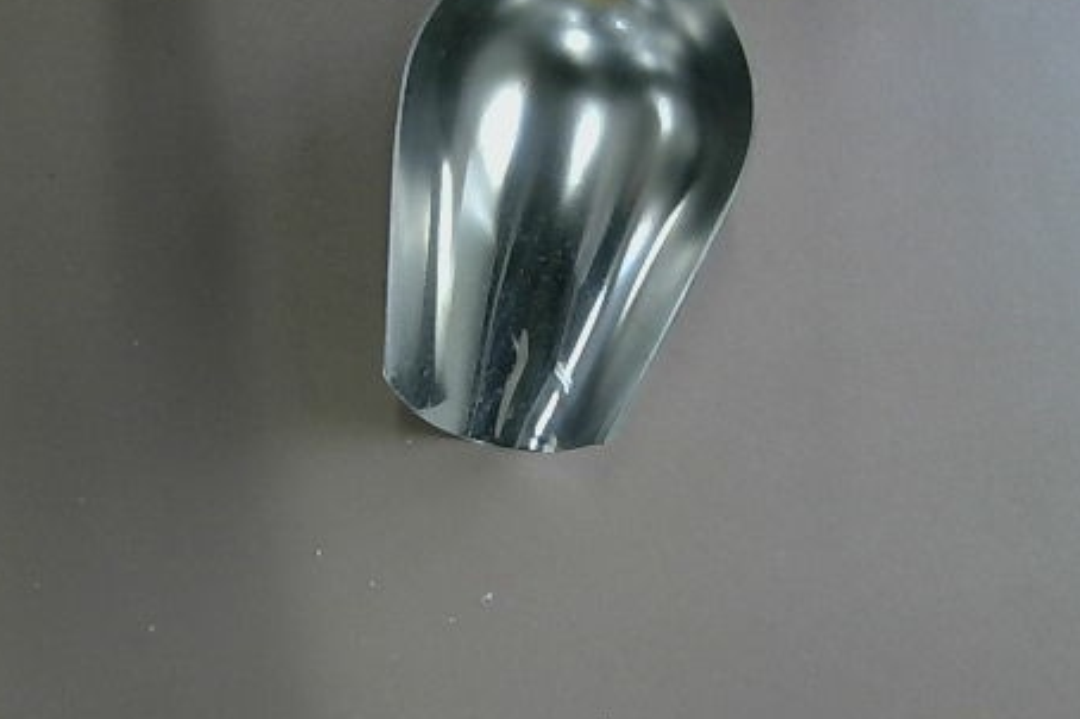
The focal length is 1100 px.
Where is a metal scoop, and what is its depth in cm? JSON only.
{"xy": [576, 103], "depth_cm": 31.1}
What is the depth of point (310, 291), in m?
0.334
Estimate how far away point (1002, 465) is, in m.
0.350
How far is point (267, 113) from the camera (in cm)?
33.2
